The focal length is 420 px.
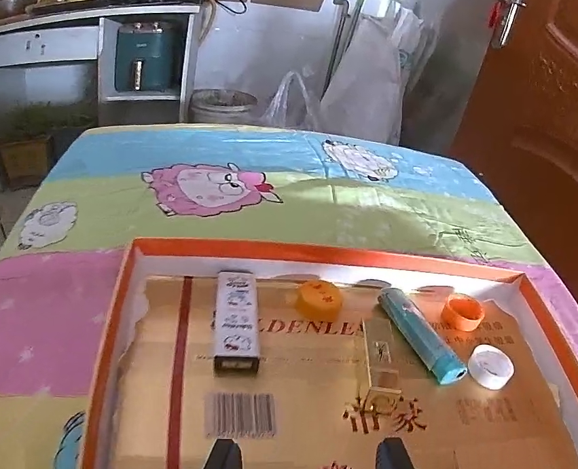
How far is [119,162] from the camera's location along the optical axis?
0.421 metres

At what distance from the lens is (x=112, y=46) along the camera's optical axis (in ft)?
4.540

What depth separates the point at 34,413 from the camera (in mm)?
177

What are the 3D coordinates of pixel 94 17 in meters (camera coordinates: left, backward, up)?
(0.680, -1.234, 0.819)

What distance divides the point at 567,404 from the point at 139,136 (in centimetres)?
51.4

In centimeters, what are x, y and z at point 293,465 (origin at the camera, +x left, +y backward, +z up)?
(-0.1, -17.4, -10.7)

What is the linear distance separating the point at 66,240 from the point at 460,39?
153.9 centimetres

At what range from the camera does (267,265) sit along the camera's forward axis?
277 millimetres

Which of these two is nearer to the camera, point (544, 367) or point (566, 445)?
point (566, 445)

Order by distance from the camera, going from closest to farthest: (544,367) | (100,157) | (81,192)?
(544,367)
(81,192)
(100,157)

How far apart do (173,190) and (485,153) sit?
30.29 inches

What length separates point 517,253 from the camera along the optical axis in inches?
15.81

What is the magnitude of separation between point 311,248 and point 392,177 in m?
0.247

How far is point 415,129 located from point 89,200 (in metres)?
1.389

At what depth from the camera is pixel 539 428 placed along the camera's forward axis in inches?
8.29

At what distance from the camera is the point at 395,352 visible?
0.805ft

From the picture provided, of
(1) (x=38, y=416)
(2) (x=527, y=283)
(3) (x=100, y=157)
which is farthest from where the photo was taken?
(3) (x=100, y=157)

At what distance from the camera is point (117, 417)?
0.179m

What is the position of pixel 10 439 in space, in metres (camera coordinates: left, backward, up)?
(0.147, -0.160, -0.093)

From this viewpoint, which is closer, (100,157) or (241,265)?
(241,265)

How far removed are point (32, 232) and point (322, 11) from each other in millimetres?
1851

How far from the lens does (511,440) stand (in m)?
0.201

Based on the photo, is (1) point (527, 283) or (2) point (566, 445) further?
(1) point (527, 283)
